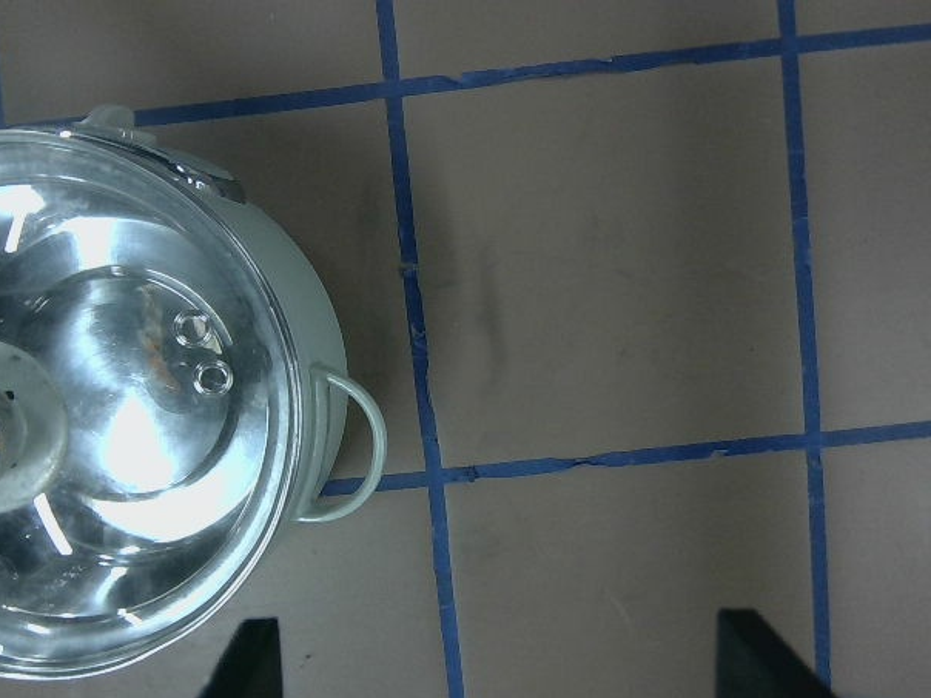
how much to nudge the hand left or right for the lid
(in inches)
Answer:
Left 8.1in
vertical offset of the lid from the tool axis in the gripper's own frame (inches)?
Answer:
Up 0.7in
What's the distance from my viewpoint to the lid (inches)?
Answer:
~15.9in
